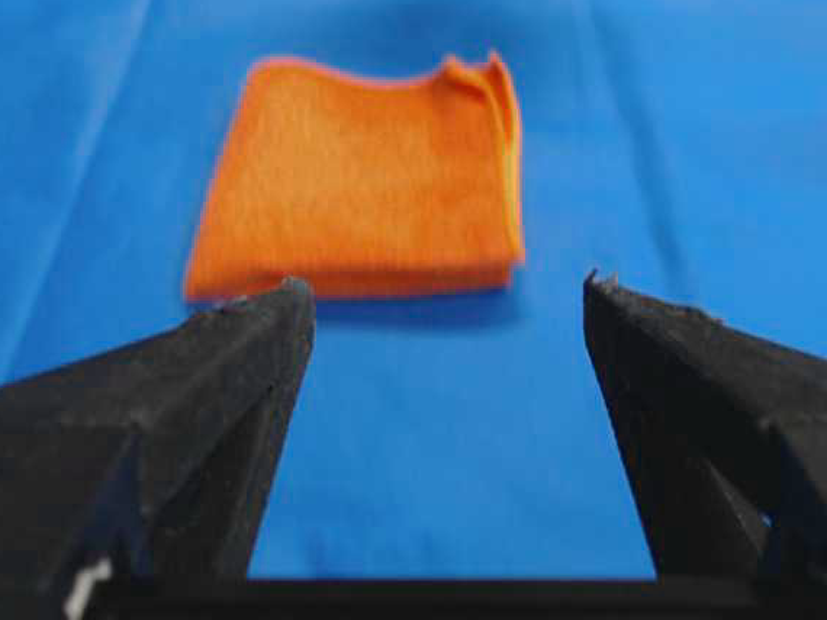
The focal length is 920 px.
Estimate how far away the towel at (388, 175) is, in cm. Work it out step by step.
True span ≈ 14.7 cm
Edges: (212, 180), (518, 172)
Span in the image = √((518 − 212)² + (180 − 172)²) = 306 px
Distance from the camera = focal length × true span ÷ span in the image = 920 × 14.7 ÷ 306 = 44.2 cm
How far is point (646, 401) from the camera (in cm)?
12.4
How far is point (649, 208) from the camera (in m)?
0.429
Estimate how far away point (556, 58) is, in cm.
51.5
